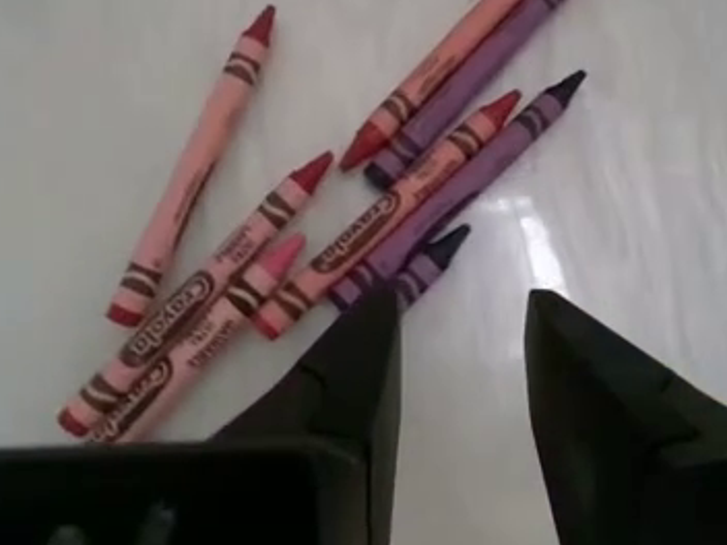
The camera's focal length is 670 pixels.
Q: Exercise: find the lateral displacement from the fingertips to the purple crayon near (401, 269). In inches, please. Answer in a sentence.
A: To be in line with the purple crayon near (401, 269), the fingertips should slide 0.4 inches left.
